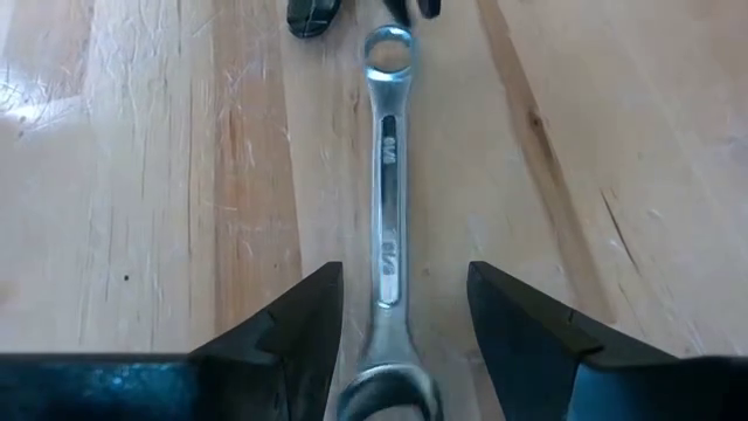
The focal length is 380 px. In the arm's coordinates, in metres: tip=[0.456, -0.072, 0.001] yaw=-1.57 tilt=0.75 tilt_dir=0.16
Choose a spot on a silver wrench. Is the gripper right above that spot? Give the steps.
Silver wrench: pixel (386, 222)
Where the gripper would land: (412, 282)
Error right in the image ≈ -0.007 m
Error up in the image ≈ 0.018 m
Image right, in the arm's axes = (cos(yaw), sin(yaw)) = (cos(-1.57), sin(-1.57)) = (0.001, -1.000)
Image up, in the arm's axes = (-sin(yaw), cos(yaw)) = (1.000, 0.001)
Move = error right × image right + error up × image up = -0.007 × (0.001, -1.000) + 0.018 × (1.000, 0.001) = (0.018, 0.007) m
Goal = tip + move = (0.456, -0.072) + (0.018, 0.007) = (0.474, -0.065) m
Length of the move = √(0.018² + 0.007²) = 0.019 m
Lined up (within 0.02 m)? 0.019 < 0.02, so yes
